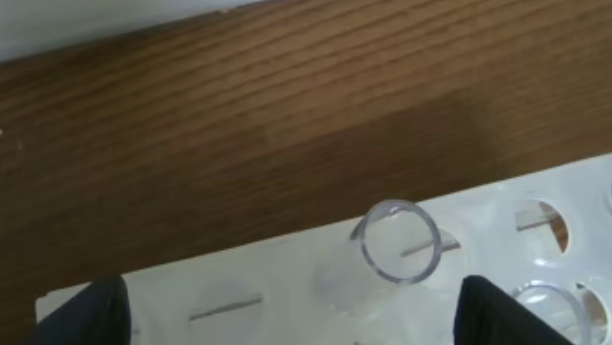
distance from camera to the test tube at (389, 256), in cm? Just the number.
14.4
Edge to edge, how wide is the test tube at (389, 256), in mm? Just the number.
18
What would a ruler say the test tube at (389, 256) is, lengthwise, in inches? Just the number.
1.3
